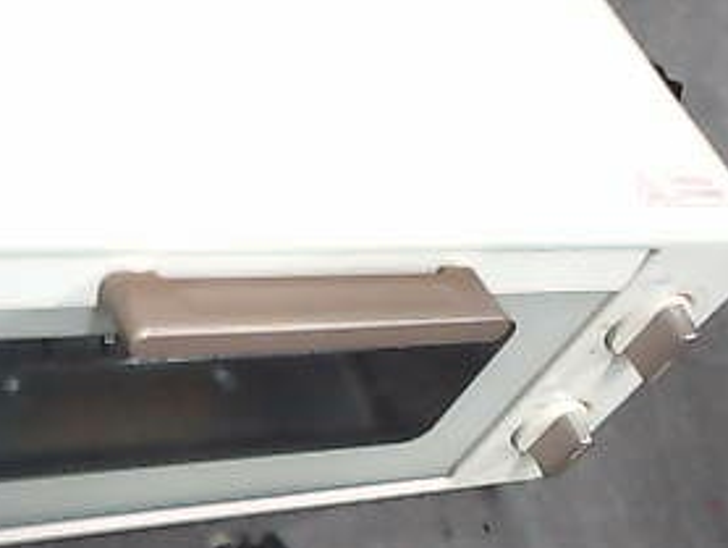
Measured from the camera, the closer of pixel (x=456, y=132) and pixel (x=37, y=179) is pixel (x=37, y=179).
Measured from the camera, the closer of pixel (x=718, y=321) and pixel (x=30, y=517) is pixel (x=30, y=517).
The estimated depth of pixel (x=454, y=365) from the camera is 47 centimeters.
